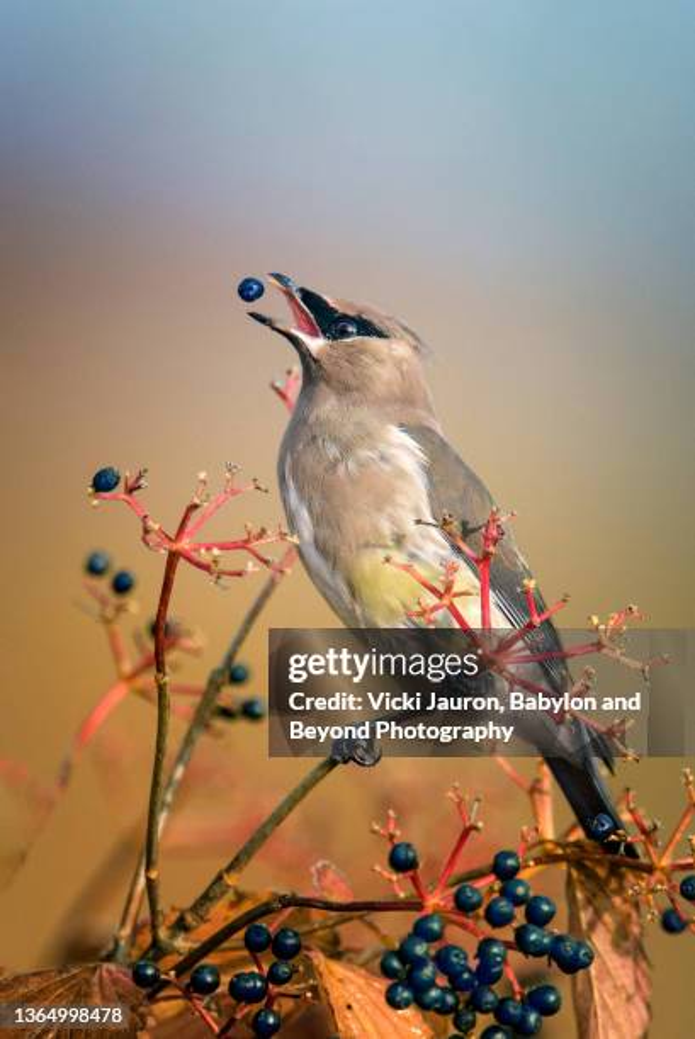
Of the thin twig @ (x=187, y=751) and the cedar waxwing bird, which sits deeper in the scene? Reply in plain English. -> The cedar waxwing bird is farther.
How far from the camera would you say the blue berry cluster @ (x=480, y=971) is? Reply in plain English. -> Estimated at 41.5 cm.
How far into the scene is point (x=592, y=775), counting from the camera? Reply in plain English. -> Close to 50.9 cm.
